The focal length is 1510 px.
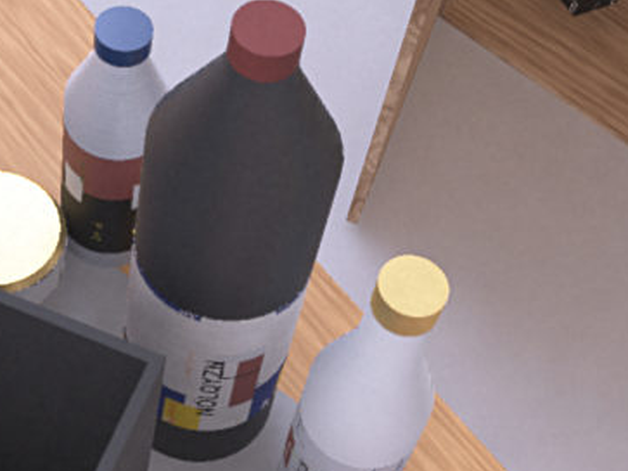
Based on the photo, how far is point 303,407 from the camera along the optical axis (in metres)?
0.719

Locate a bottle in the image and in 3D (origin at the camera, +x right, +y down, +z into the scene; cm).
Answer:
(108, 135), at (-10.7, -5.2, 78.2)

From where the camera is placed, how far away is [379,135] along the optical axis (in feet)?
5.442

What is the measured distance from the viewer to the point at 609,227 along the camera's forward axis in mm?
1858

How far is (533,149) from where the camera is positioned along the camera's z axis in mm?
1907

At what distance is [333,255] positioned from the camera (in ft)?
5.815
